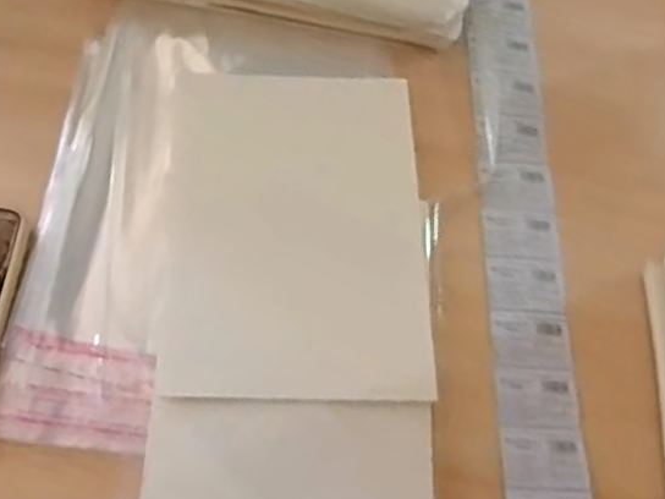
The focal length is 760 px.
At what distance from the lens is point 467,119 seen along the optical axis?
2.049ft

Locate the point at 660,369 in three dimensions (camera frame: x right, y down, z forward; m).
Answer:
(0.232, 0.085, 0.566)

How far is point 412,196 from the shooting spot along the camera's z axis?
1.897 feet

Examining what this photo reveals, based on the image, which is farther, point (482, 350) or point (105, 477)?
point (482, 350)

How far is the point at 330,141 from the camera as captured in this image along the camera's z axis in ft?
1.936

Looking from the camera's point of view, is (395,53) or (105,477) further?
(395,53)

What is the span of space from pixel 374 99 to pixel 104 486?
1.151 ft

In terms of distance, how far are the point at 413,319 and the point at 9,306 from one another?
0.280 metres

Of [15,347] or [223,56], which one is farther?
[223,56]

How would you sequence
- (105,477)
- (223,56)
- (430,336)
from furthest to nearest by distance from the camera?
(223,56), (430,336), (105,477)

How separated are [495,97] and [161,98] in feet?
0.886

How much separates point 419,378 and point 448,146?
19.2cm

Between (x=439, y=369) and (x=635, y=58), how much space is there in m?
0.378

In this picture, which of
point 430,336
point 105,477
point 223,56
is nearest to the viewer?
point 105,477

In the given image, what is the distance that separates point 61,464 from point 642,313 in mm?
429

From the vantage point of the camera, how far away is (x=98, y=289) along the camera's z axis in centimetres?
51.6

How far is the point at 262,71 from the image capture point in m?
0.611

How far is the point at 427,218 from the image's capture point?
575 millimetres

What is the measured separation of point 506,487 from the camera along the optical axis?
525mm

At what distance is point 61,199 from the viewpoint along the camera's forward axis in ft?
1.780

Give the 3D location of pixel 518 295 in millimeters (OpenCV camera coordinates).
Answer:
(137, 34, 581)

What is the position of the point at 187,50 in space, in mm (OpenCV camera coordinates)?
(-116, -159, 601)

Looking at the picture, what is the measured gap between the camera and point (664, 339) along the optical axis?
1.865ft
